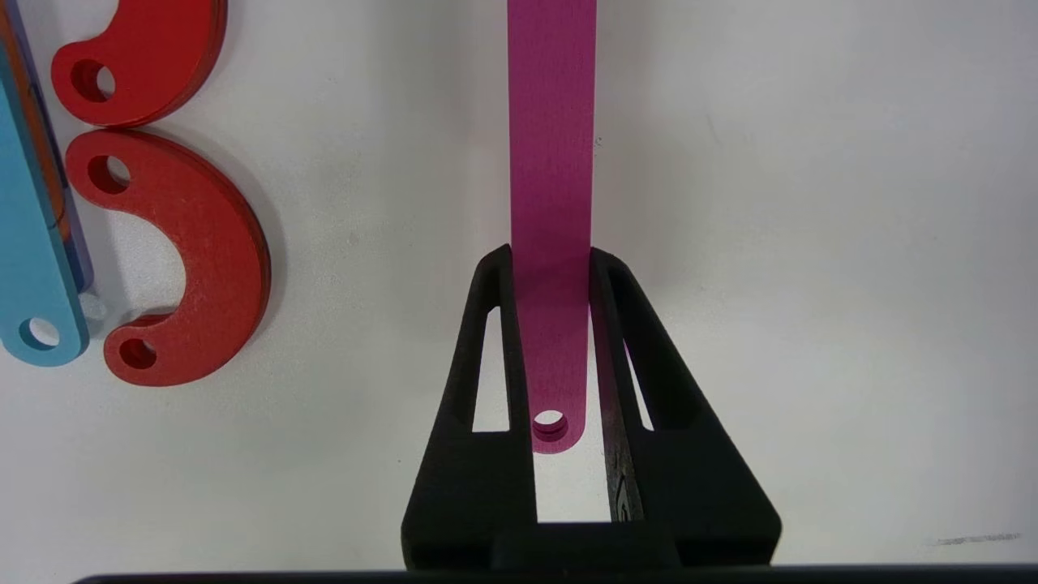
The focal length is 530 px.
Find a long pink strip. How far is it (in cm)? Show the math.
Pixel: (551, 162)
Endpoints: (511, 227), (590, 227)
Apparent size = 590 - 511 = 79 px
Physical size ≈ 1.7 cm
Depth = focal length * physical size / apparent size = 530 * 1.7 / 79 = 11.4 cm
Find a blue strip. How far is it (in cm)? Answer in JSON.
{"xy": [32, 242], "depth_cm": 13.2}
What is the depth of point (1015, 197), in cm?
15.7
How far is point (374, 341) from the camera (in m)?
0.160
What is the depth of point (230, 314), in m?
0.146
